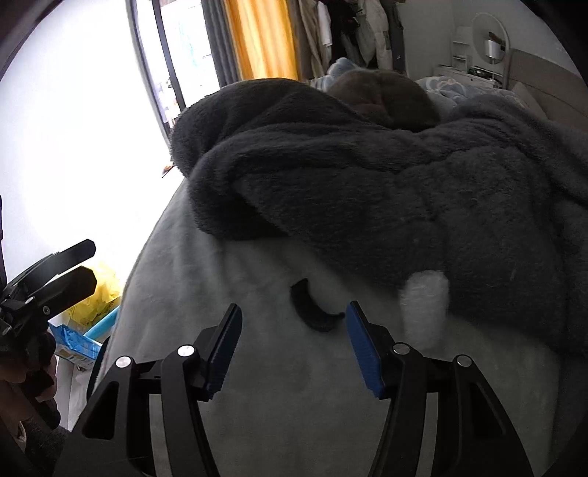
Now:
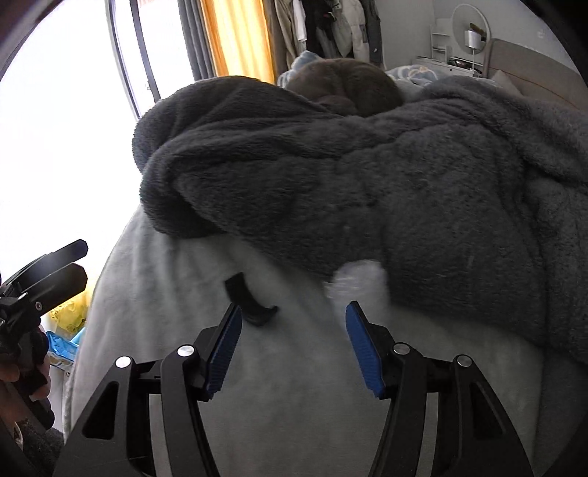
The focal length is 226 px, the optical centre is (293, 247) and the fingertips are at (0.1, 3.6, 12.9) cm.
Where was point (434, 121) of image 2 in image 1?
[478, 142]
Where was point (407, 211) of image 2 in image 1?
[464, 228]
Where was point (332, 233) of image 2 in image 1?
[402, 244]
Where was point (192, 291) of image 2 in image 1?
[248, 296]
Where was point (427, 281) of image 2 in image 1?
[478, 290]
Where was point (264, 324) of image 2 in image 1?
[329, 330]
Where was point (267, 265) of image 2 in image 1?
[325, 272]
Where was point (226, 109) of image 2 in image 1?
[280, 111]
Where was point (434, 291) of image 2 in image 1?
[482, 300]
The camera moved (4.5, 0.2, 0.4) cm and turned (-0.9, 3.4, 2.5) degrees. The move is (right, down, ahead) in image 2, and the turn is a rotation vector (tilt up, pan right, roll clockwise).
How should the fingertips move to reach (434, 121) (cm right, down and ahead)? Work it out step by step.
In image 1: (478, 142)
Lens distortion: too large to triangulate
Depth ~ 17.6 cm
Right of the camera ~ 14.8 cm
Down from the camera ~ -13.3 cm
From the fingertips = (right, down, depth) - fingertips = (14.8, -13.3, 17.6) - (0.1, 3.6, 12.9) = (14.7, -16.9, 4.7) cm
Between the fingers? no
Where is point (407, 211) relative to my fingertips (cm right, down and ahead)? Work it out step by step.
In image 1: (464, 228)
Lens distortion: too large to triangulate
Depth ~ 14.5 cm
Right of the camera ~ 8.1 cm
Down from the camera ~ -2.5 cm
From the fingertips = (right, down, depth) - fingertips = (8.1, -2.5, 14.5) - (0.1, 3.6, 12.9) = (8.0, -6.1, 1.6) cm
Between the fingers? no
